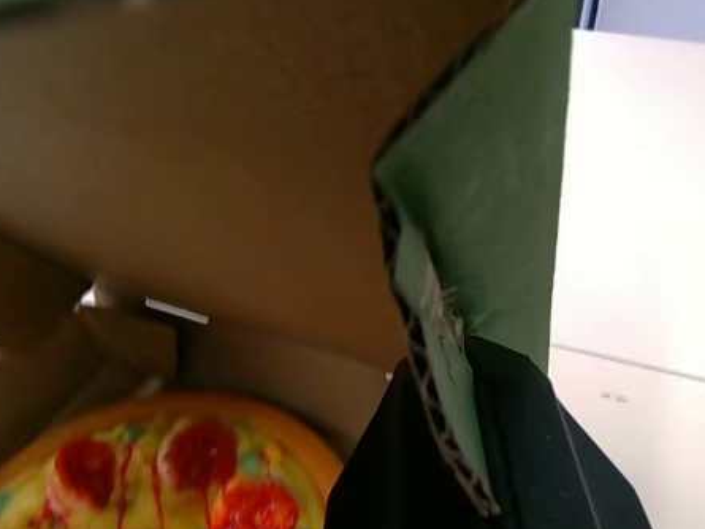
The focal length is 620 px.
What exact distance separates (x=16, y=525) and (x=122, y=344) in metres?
0.091

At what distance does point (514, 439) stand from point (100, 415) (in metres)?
0.240

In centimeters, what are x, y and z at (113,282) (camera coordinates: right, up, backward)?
(-10.3, -0.8, -27.8)

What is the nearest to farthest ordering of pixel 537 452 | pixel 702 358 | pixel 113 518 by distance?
1. pixel 537 452
2. pixel 113 518
3. pixel 702 358

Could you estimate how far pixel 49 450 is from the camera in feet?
0.850

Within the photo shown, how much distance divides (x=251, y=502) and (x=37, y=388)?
127 mm

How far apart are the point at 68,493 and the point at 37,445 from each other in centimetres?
2.9

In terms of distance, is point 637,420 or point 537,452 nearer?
point 537,452

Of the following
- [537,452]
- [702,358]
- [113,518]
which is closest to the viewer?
[537,452]

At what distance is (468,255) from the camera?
73 millimetres

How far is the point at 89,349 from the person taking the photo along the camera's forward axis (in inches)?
12.14

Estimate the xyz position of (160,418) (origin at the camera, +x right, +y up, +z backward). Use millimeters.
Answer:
(-79, -64, -263)

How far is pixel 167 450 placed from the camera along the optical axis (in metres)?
0.253

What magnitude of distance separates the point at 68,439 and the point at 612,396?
234 mm

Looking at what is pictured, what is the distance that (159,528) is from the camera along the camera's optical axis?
0.232 metres

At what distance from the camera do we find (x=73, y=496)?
24.4 centimetres

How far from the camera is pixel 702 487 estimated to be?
0.231m

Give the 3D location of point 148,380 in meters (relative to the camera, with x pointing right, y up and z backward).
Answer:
(-0.101, -0.058, -0.315)

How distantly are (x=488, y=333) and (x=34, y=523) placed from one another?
222 mm

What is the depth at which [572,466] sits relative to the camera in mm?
64

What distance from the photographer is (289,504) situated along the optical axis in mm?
231
